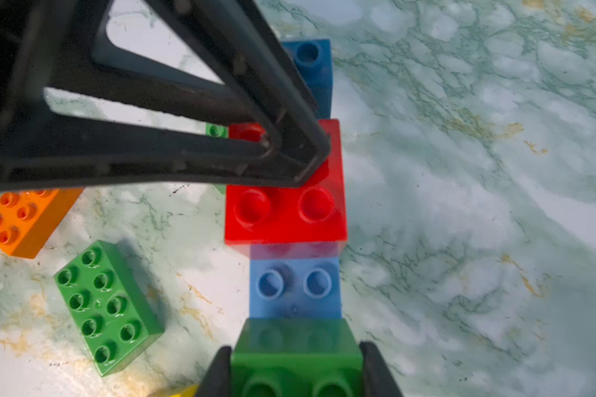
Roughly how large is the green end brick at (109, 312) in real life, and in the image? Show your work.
Actual size ≈ 6.2 cm
Edge pixels: (78, 256), (135, 358)
Apparent size = √((135 − 78)² + (358 − 256)²) = 117 px
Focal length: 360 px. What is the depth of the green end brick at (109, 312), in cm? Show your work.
Depth = focal length × actual size / apparent size = 360 × 6.2 / 117 = 19.1 cm
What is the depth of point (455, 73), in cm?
24.7
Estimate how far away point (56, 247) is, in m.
0.231
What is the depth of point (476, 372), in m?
0.188
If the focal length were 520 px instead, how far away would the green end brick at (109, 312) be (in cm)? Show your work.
Depth = focal length × actual size / apparent size = 520 × 6.2 / 117 = 27.6 cm
